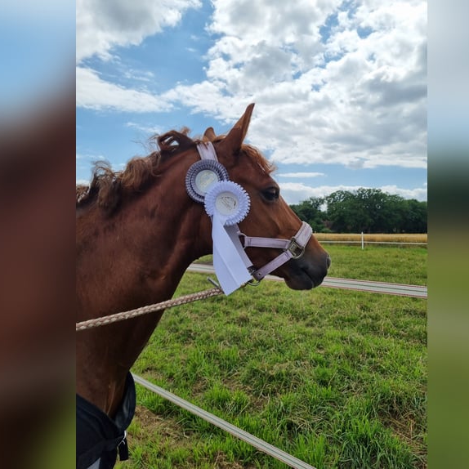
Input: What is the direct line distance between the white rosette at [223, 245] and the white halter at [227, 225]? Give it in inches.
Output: ~2.9 in
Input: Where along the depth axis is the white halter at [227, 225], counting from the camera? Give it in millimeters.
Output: ~1246 mm
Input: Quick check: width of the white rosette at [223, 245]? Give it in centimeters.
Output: ~12.1 cm
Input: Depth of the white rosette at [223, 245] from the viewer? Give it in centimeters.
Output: ~121.1 cm
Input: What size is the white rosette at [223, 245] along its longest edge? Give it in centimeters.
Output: ~35.7 cm
